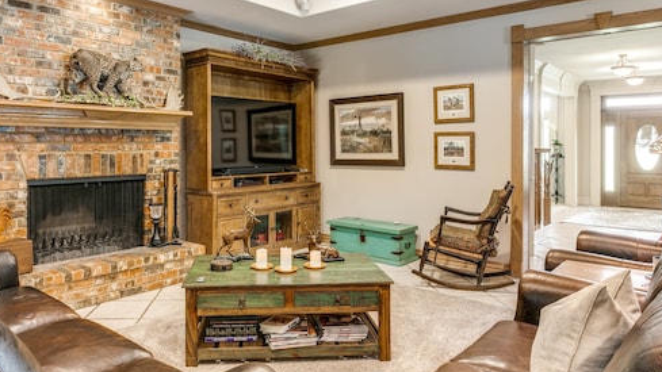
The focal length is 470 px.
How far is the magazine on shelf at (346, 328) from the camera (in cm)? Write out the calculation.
Endpoints: (319, 329), (369, 328)
Real span: about 29.5 cm
Apparent span = sqrt((369 - 319)^2 + (329 - 328)^2) = 50 px
Distance = focal length * real span / apparent span = 470 * 29.5 / 50 = 277.3 cm
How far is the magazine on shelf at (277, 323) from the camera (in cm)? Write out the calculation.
Endpoints: (259, 323), (299, 322)
Real span: about 23.8 cm
Apparent span = sqrt((299 - 259)^2 + (323 - 322)^2) = 40 px
Distance = focal length * real span / apparent span = 470 * 23.8 / 40 = 279.6 cm
